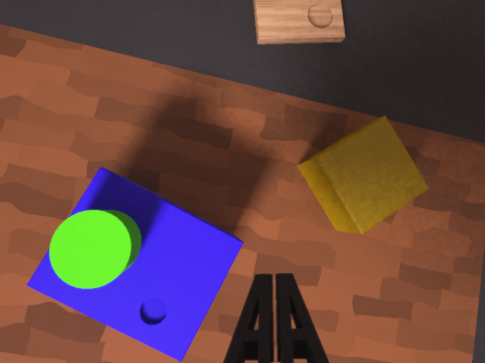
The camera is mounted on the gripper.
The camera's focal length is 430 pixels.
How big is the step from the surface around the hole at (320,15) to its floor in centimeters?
0.5
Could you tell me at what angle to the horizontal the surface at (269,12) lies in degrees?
0
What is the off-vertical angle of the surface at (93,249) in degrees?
90
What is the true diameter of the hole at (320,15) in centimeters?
1.8
